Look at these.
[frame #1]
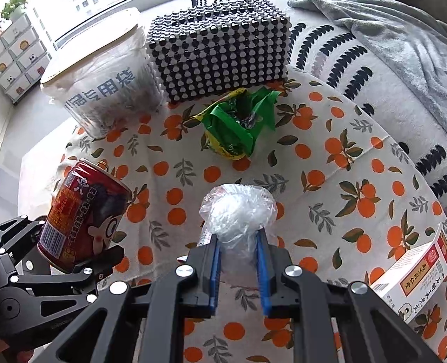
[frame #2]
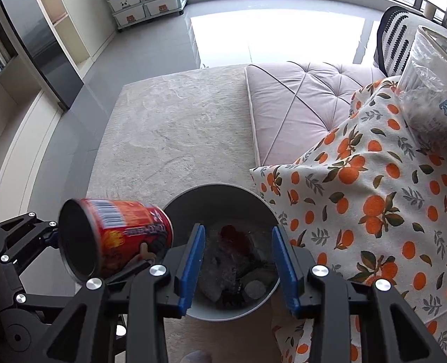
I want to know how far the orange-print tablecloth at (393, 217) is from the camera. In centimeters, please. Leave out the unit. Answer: 17.8
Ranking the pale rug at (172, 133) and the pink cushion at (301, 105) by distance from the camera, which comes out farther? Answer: pale rug
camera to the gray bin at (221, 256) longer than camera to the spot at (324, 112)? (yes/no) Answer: no
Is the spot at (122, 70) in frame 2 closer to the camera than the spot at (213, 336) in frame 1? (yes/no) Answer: no
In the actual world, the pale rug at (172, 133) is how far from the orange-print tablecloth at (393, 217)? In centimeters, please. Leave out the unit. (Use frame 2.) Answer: 76.4
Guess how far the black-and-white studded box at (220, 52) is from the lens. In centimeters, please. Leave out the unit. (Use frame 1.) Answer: 24.0
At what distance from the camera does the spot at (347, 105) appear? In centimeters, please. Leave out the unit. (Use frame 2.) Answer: 62.5
